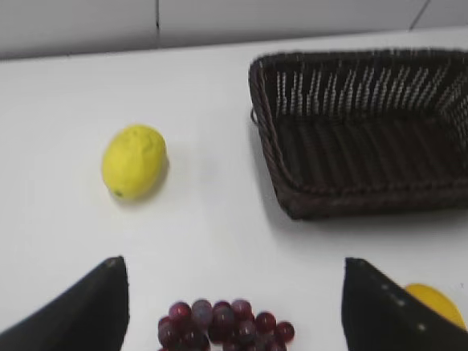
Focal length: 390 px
Q: For alignment with the grapes seen at (226, 346), what lateral step should the arm take? Answer in a sentence.
A: The lateral move that lines the hand up with the grapes seen at (226, 346) is 4 millimetres to the left.
Q: If the hand keeps moving straight where it points, how far until the fingertips are level with the grapes seen at (226, 346)? Answer in a sentence.
A: Moving straight along its axis, the tool tip reaches the level of the grapes seen at (226, 346) after 129 millimetres.
